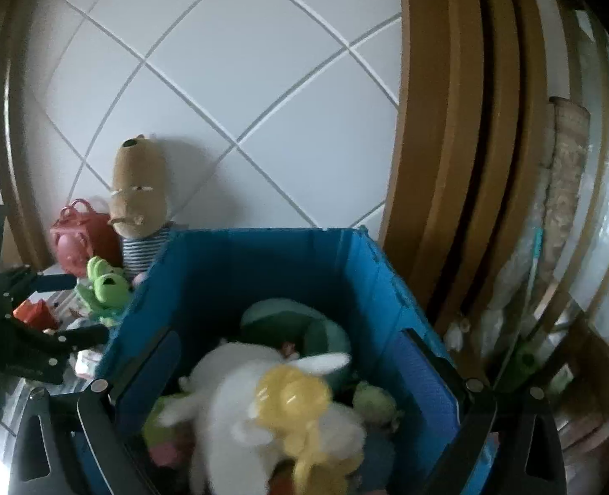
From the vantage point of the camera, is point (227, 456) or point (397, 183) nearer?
point (227, 456)

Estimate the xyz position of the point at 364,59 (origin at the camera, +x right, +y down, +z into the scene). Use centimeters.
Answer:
(17.0, -50.3, 55.0)

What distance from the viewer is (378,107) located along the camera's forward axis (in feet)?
2.027

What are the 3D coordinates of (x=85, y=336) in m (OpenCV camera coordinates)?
(-0.172, 0.070, 0.141)

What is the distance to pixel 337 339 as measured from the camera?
0.456 m

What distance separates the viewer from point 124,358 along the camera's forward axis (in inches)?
9.15

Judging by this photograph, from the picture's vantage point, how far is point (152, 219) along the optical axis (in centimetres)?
61.8

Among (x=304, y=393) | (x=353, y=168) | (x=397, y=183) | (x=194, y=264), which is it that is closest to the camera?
(x=304, y=393)

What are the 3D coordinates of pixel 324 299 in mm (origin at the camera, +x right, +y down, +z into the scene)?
(49, 123, 608)

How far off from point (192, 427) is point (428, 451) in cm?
27.5

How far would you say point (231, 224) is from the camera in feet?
2.567

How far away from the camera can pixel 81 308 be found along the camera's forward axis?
54.9 cm

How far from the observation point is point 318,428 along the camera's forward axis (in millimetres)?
185

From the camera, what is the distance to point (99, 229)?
26.40 inches

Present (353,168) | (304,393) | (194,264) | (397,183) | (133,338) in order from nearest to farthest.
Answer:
1. (304,393)
2. (133,338)
3. (194,264)
4. (397,183)
5. (353,168)

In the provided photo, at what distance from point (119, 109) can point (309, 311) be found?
2.697 feet

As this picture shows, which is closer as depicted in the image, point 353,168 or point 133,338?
point 133,338

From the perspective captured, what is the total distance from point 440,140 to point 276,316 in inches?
22.61

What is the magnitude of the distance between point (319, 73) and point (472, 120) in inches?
16.12

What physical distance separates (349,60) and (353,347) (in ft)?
2.302

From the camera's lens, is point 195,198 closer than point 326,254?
No

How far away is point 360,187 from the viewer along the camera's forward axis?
0.732 meters

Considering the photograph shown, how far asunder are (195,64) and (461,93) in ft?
2.263
